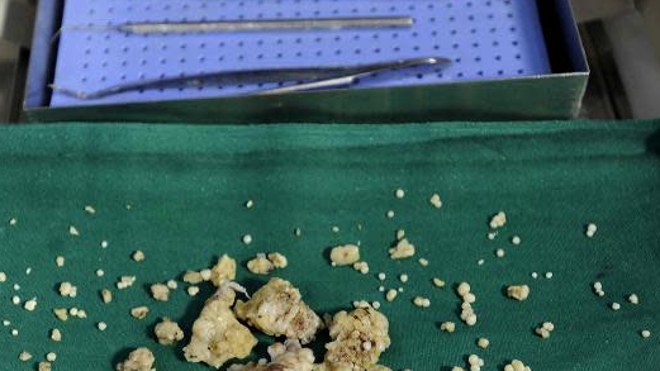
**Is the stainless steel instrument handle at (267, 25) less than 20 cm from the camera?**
no

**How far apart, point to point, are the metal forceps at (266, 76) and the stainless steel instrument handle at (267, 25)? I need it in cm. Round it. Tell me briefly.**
Around 3 cm, point to point.

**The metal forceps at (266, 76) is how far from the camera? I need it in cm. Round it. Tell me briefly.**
The depth is 51 cm.

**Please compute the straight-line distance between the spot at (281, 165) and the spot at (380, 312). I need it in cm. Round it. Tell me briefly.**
Around 7 cm.

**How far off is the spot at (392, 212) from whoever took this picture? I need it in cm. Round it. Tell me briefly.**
Roughly 50 cm from the viewpoint.

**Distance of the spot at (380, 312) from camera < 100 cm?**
yes

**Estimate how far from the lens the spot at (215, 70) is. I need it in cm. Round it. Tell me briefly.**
Its depth is about 52 cm.

